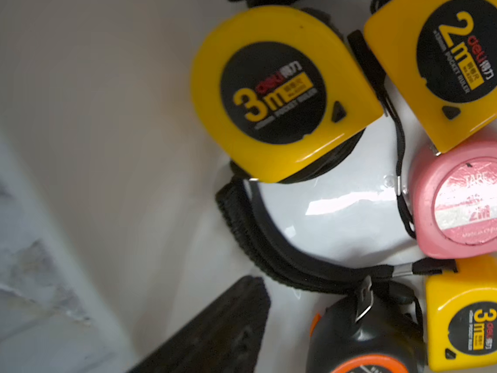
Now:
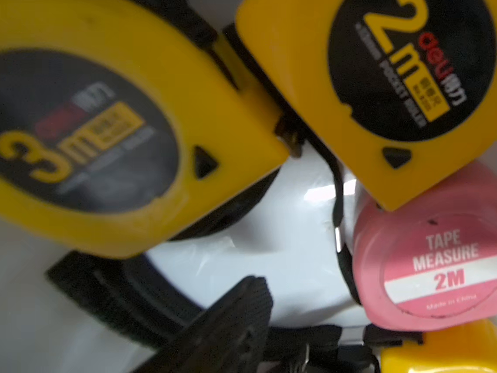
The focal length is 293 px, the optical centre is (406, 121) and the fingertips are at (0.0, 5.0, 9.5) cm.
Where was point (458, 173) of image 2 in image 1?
[487, 129]
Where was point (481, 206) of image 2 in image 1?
out of view
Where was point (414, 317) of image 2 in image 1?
[454, 243]
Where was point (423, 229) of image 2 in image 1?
[462, 170]
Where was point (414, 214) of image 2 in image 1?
[457, 158]
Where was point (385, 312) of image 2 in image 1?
[433, 238]
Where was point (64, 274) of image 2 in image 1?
[225, 197]
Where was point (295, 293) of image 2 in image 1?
[358, 237]
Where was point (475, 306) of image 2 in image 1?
out of view
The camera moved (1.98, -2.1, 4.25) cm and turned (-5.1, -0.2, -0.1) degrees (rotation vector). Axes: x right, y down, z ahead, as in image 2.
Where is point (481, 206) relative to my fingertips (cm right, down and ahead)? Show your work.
Match in image 1: out of view, so can't triangulate
Depth by eye ≈ 8.8 cm
Right of the camera ≈ 2.2 cm
Down from the camera ≈ 2.4 cm
From the fingertips = (right, down, depth) − fingertips = (2.2, 2.4, 8.8) − (0.0, 5.0, 9.5) = (2.2, -2.6, -0.7) cm
Would the fingertips close on that exact spot? no
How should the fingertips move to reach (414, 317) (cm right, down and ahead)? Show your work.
Match in image 1: (454, 243)
Lens distortion: small
Corrected for the turn = (454, 243) rotated by (5.1, 0.2, 0.1) degrees = (453, 214)
Disparity in y = 214 − 317 = -103 px
Pixels from centre = 214 − 121 = 93 px
Depth = (focal length × move down − pixels from centre × move ahead) ÷ disparity = (293 × (-2.1) − 93 × 4.25) ÷ (-103) = (-615.3 − 395.25) ÷ (-103) = -1010.55 ÷ (-103) = 9.8 cm
Right of the camera ≈ 0.3 cm
Down from the camera ≈ 6.1 cm
From the fingertips = (right, down, depth) − fingertips = (0.3, 6.1, 9.8) − (0.0, 5.0, 9.5) = (0.3, 1.1, 0.3) cm
Would the fingertips close on that exact spot? maybe
